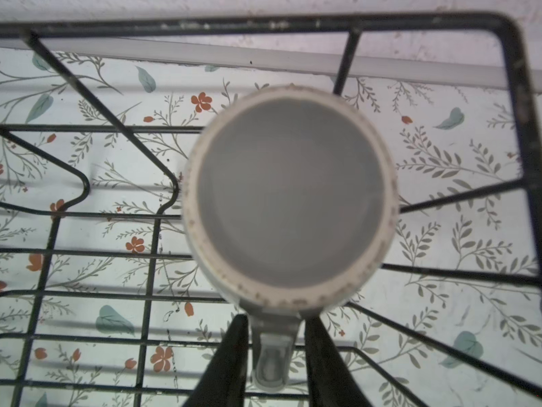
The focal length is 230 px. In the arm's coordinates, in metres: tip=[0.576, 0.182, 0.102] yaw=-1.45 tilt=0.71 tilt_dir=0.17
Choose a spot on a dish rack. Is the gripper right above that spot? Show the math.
Dish rack: at (354, 24)
Going straight down, the gripper lands at: (281, 298)
Offset right in the image: about 0.025 m
Offset up in the image: about 0.094 m
Image right, in the arm's axes = (cos(yaw), sin(yaw)) = (cos(-1.45), sin(-1.45)) = (0.121, -0.993)
Image up, in the arm's axes = (-sin(yaw), cos(yaw)) = (0.993, 0.121)
Move = offset right * image right + offset up * image up = 0.025 * (0.121, -0.993) + 0.094 * (0.993, 0.121) = (0.096, -0.013) m
Goal = tip + move = (0.576, 0.182) + (0.096, -0.013) = (0.672, 0.169) m
Distance to move = sqrt(0.096^2 + (-0.013)^2) = 0.097 m
Lined up (within 0.02 m)? 0.097 >= 0.02, so no
